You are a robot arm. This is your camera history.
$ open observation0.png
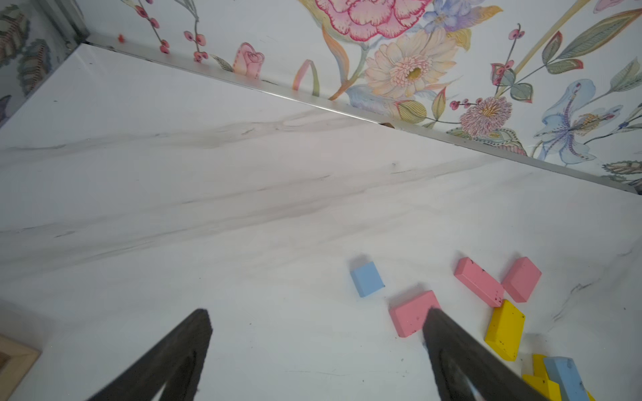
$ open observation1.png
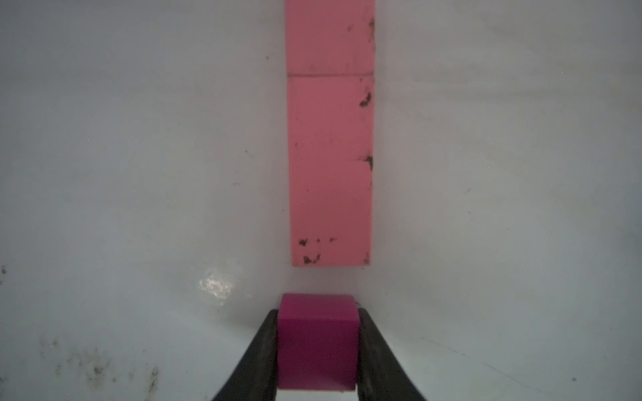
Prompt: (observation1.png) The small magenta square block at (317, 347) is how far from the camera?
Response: Around 0.081 metres.

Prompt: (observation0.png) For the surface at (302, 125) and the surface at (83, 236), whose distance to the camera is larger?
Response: The surface at (302, 125).

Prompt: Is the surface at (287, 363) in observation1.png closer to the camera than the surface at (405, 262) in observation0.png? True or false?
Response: True.

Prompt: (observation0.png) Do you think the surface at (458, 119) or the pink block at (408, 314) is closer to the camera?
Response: The pink block at (408, 314).

